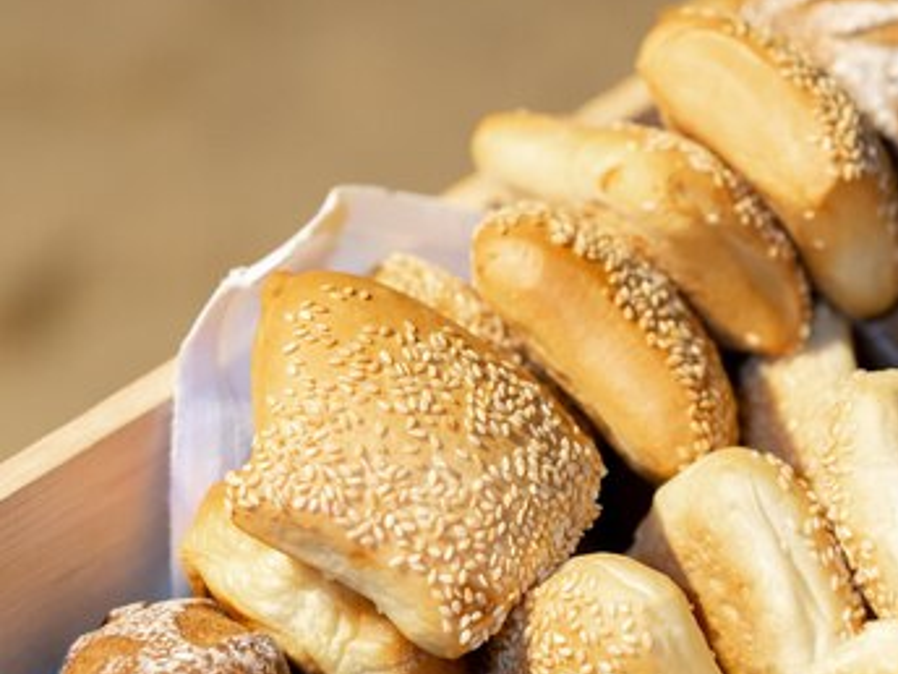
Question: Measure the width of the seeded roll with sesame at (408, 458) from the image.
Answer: It measures about 9.5 cm.

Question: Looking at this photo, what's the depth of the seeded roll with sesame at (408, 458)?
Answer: Depth: 87.2 cm.

